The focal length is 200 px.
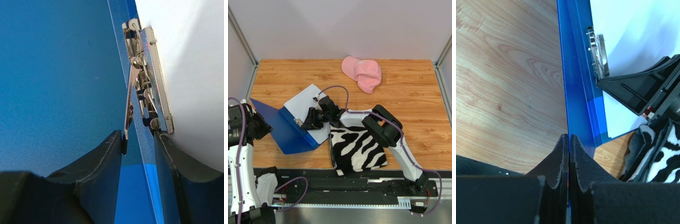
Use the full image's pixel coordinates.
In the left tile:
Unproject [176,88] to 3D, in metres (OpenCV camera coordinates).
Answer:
(0.038, -0.014, 0.115)

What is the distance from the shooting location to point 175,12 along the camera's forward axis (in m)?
0.104

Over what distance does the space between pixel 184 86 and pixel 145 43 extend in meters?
0.039

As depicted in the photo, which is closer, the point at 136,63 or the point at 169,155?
the point at 169,155

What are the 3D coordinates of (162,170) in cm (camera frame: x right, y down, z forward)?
(2.6, 3.0, 10.0)

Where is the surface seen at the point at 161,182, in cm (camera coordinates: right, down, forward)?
(2.6, 3.7, 10.1)

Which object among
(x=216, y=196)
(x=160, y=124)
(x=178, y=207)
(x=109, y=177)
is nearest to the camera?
(x=216, y=196)

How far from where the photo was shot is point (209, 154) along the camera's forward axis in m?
0.103

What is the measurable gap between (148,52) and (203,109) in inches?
1.96

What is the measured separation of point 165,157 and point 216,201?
0.180 ft

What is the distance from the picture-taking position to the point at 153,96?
0.430ft

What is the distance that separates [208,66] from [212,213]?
0.241ft

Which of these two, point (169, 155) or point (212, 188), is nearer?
point (212, 188)

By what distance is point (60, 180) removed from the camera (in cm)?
4.4

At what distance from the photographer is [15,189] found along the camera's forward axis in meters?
0.035

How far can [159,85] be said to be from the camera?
0.123 metres

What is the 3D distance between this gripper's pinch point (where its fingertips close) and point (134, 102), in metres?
0.024

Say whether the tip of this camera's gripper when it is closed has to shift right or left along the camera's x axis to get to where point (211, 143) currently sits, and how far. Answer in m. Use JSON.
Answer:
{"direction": "right", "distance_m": 0.032}

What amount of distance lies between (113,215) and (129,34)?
4.31 inches

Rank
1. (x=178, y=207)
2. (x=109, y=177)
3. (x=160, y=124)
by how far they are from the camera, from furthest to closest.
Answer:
1. (x=160, y=124)
2. (x=109, y=177)
3. (x=178, y=207)

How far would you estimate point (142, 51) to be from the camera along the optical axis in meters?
0.131

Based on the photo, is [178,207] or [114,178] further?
[114,178]

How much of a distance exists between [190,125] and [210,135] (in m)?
0.014

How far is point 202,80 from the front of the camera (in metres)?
0.097

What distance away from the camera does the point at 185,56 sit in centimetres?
10.3

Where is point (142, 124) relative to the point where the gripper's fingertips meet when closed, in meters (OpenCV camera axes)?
(0.002, -0.008, 0.000)

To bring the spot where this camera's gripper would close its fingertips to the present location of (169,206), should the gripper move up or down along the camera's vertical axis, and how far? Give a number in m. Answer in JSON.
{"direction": "down", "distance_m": 0.019}
